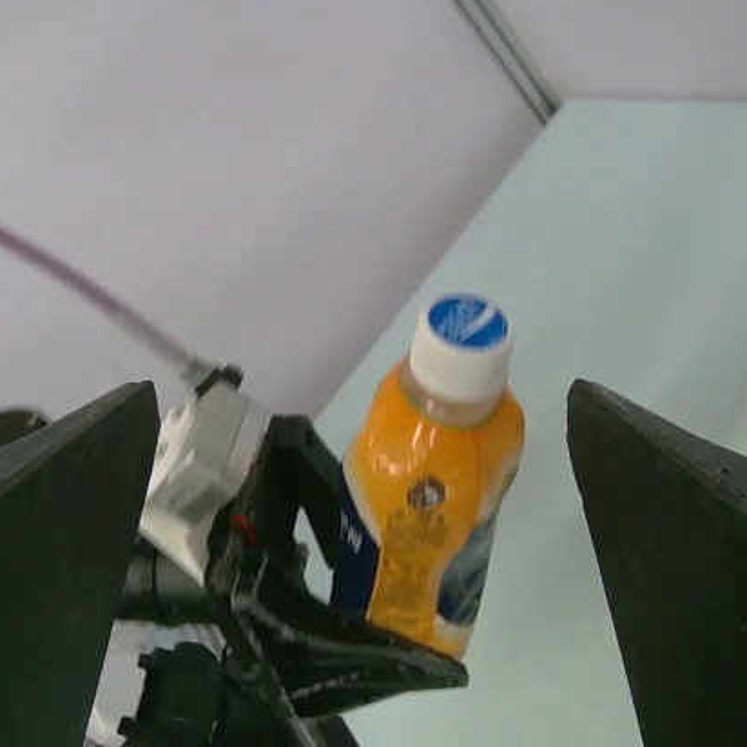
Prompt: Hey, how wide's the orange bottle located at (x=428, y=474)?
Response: around 5.6 cm

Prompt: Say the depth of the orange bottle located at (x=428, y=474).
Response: around 22.7 cm

